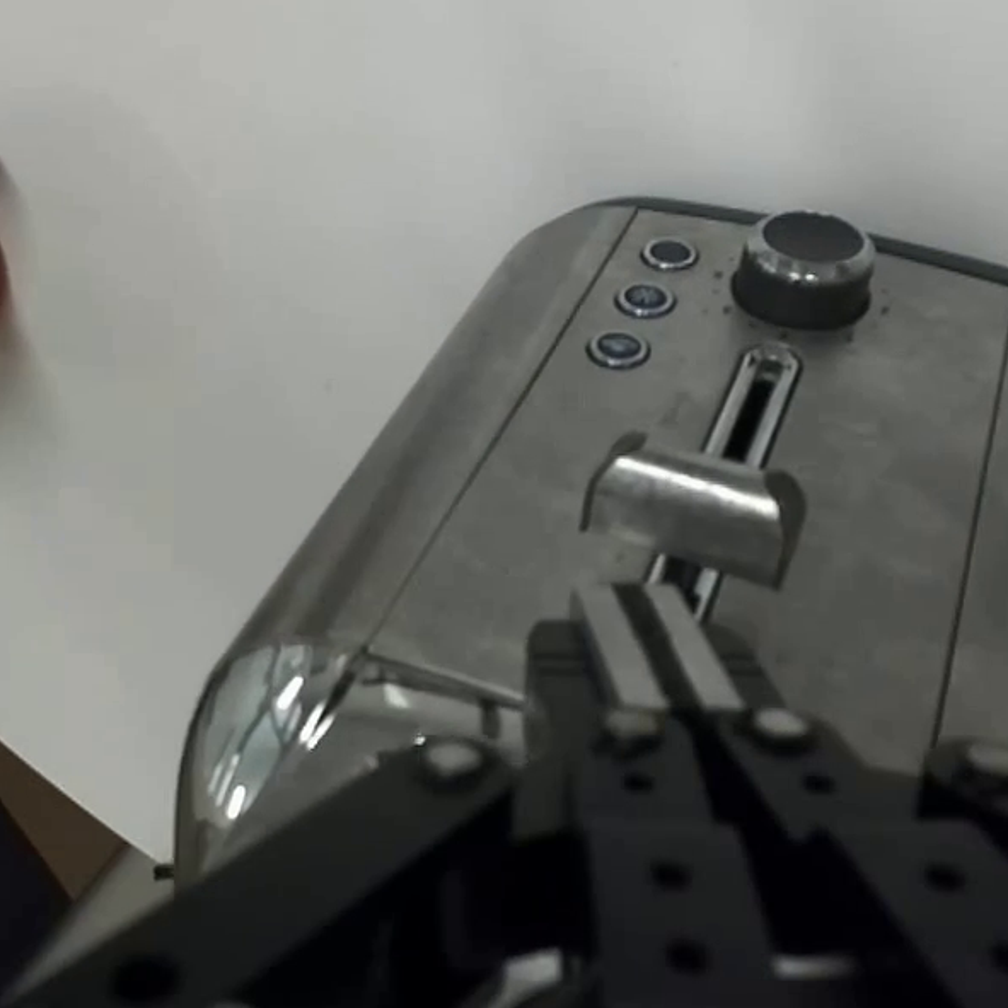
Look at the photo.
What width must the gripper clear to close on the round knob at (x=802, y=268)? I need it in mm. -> 26 millimetres
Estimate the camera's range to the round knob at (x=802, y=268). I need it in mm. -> 248 millimetres
